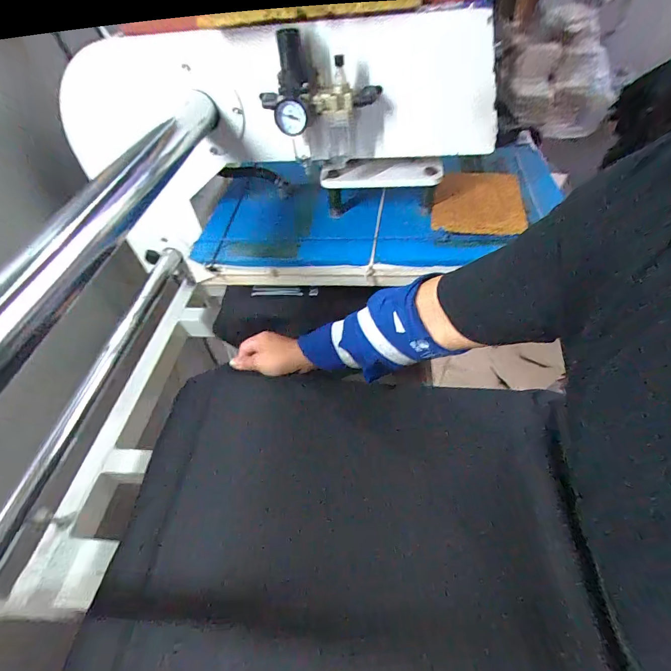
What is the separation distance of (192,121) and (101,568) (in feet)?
2.272

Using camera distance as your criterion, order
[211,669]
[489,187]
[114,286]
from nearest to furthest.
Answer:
[211,669], [489,187], [114,286]

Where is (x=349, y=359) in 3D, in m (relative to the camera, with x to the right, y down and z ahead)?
(0.019, 0.034, 0.504)

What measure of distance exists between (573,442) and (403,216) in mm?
404

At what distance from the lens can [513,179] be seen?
649mm

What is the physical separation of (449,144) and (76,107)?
2.144ft

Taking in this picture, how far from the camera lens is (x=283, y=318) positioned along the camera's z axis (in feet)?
2.253

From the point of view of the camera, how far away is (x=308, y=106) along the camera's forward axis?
1.506 ft

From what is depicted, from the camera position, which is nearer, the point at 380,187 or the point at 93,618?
the point at 93,618

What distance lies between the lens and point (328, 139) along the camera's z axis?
497 mm

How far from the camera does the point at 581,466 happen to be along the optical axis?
38.2 centimetres

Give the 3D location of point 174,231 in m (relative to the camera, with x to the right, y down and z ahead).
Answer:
(-0.317, -0.204, 0.705)

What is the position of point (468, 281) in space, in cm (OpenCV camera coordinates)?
(14.3, -5.8, 38.6)

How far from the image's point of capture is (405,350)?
0.450 meters

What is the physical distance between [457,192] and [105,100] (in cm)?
56.6

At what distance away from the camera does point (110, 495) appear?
1.962 feet

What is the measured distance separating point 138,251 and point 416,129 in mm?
588

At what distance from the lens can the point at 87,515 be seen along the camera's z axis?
0.578 meters

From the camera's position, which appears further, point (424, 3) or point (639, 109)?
point (639, 109)

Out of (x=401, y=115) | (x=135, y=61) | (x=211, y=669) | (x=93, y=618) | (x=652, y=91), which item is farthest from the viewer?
(x=652, y=91)

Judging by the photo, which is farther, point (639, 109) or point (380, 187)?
point (639, 109)

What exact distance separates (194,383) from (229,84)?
455 millimetres

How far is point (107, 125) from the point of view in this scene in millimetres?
565
